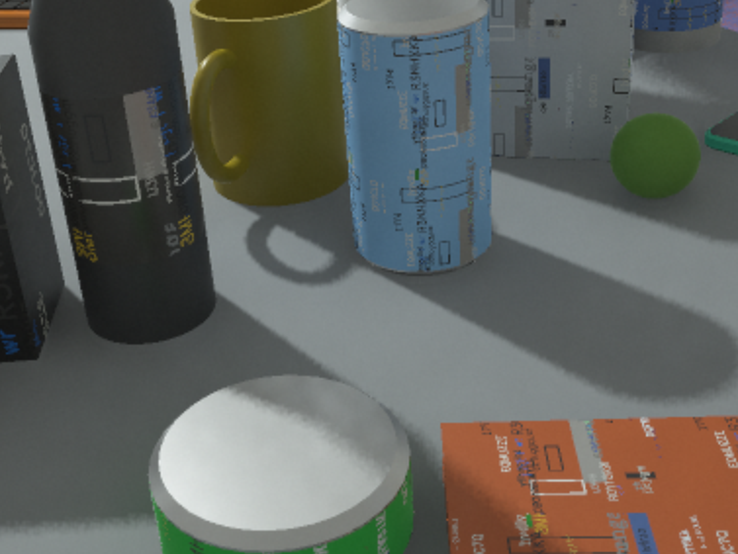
> The mug @ (x=269, y=91) or pixel (x=136, y=44): which one is nearer the camera? Reply in plain English.
Between pixel (x=136, y=44) and the mug @ (x=269, y=91), the nearer to the camera turns out to be pixel (x=136, y=44).
> The can @ (x=417, y=126) or pixel (x=286, y=46): which one is nearer the camera? Reply in plain English.
Between pixel (x=286, y=46) and the can @ (x=417, y=126), the nearer to the camera turns out to be the can @ (x=417, y=126).
> Pixel (x=192, y=120) or pixel (x=453, y=363): which one is nearer the camera? Reply in plain English.
Between pixel (x=453, y=363) and pixel (x=192, y=120), the nearer to the camera turns out to be pixel (x=453, y=363).
> Pixel (x=314, y=462) or pixel (x=2, y=349): which one is nearer the camera? Reply in plain English.
Between pixel (x=2, y=349) and pixel (x=314, y=462), the nearer to the camera turns out to be pixel (x=314, y=462).
